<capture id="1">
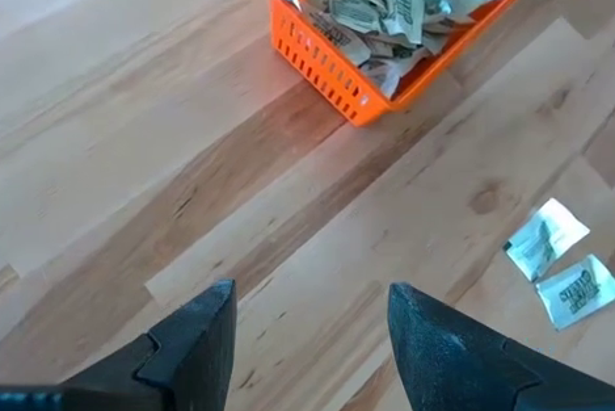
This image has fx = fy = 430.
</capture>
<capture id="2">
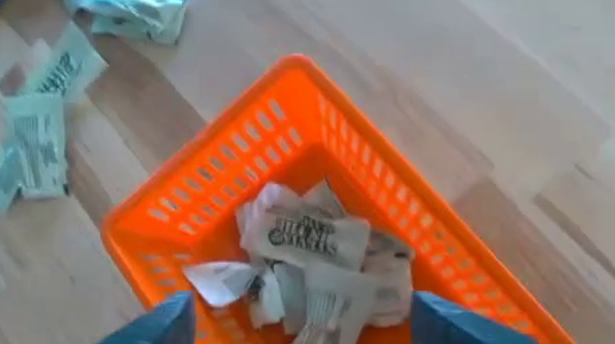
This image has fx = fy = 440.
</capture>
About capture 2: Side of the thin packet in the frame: left.
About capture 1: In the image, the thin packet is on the right.
